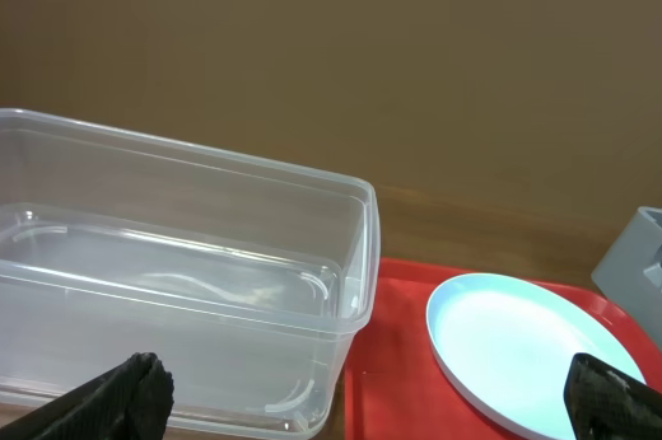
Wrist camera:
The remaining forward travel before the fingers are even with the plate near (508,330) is 23.3 centimetres.
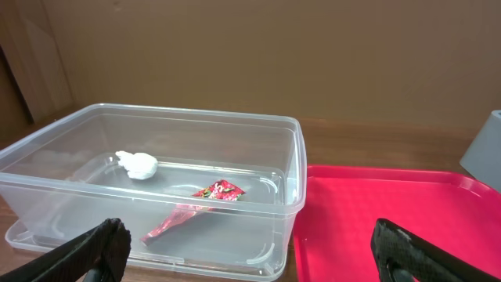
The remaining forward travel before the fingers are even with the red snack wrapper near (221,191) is 21.4 centimetres.
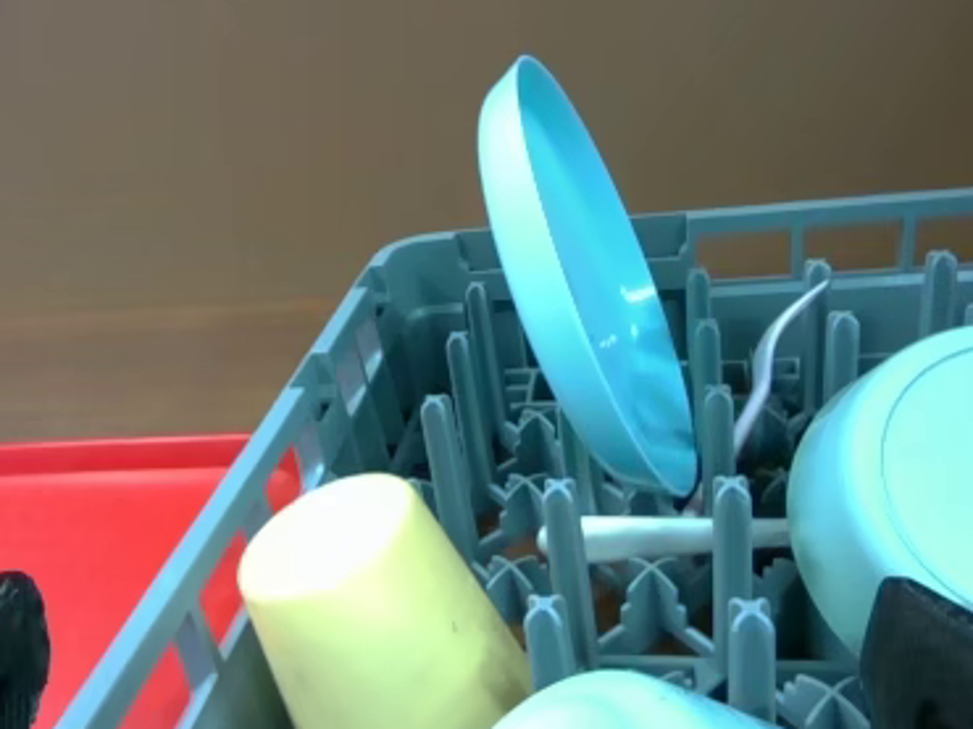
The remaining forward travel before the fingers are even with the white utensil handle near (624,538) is 17.8 centimetres.
